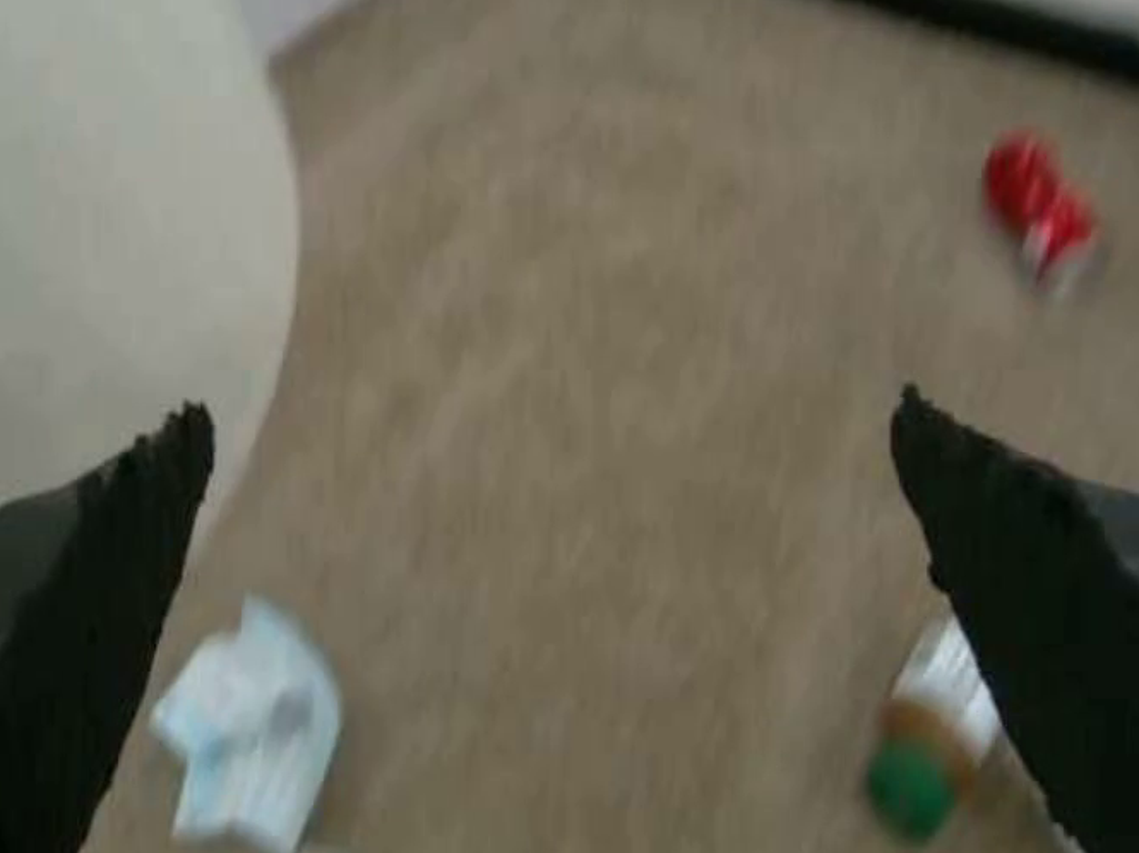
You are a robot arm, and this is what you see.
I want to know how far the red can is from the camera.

About 72 cm

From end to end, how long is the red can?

About 12 cm

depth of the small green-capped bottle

About 45 cm

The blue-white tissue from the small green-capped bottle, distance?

About 39 cm

